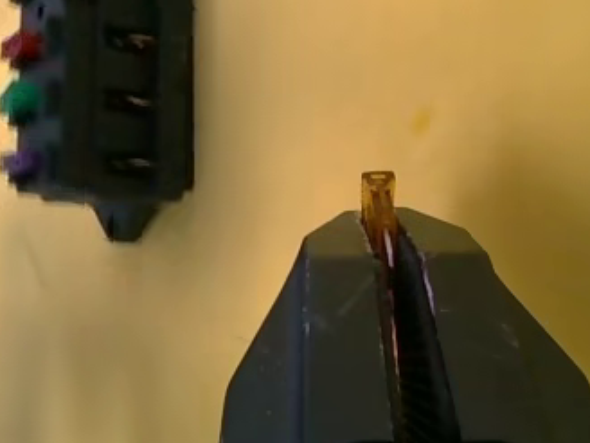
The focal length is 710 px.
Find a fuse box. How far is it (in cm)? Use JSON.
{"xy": [101, 20], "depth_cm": 16.2}
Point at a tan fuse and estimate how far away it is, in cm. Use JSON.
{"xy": [375, 191], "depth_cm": 10.0}
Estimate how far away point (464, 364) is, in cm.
6.7
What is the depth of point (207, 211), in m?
0.164
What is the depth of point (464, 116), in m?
0.106
